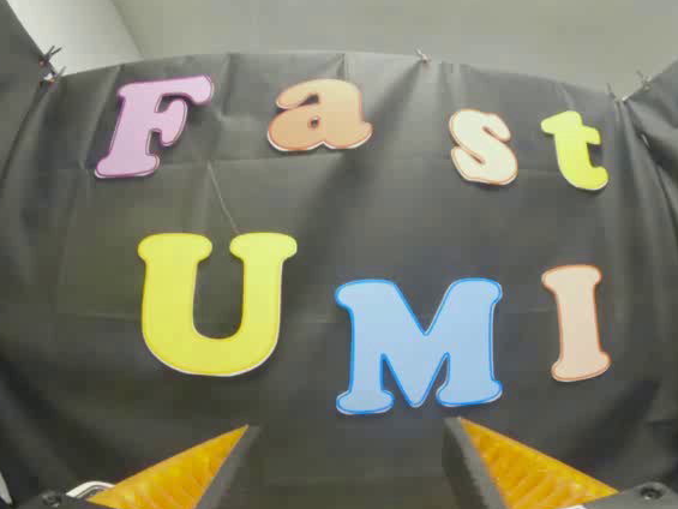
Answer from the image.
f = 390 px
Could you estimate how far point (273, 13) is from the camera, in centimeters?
~218.5 centimeters
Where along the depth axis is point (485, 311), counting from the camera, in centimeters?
~86.5 centimeters
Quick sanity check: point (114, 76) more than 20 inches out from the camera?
Yep
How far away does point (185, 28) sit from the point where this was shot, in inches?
~89.3 inches
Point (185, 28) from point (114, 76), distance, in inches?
~74.2 inches
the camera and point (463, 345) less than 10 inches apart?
Nope
